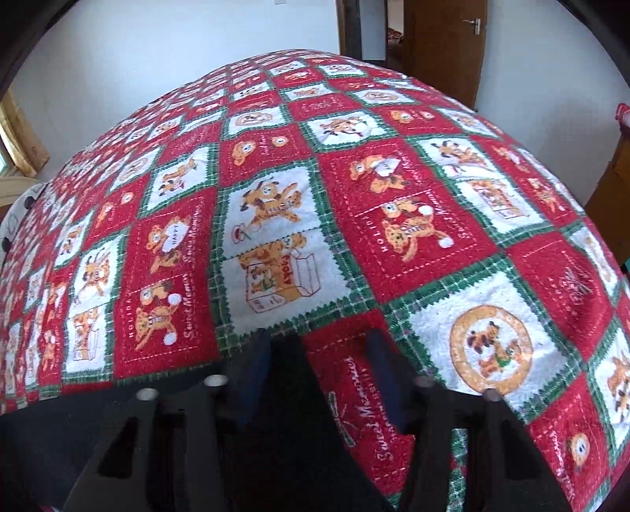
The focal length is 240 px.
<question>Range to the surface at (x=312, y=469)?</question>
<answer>About 90 millimetres</answer>
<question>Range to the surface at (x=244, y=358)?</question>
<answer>About 93 millimetres</answer>
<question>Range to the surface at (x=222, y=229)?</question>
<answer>About 181 millimetres</answer>
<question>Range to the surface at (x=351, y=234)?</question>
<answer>About 165 millimetres</answer>
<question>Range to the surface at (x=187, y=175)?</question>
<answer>About 227 millimetres</answer>
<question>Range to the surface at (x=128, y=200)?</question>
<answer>About 222 millimetres</answer>
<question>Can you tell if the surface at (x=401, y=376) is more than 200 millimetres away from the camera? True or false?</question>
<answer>False</answer>
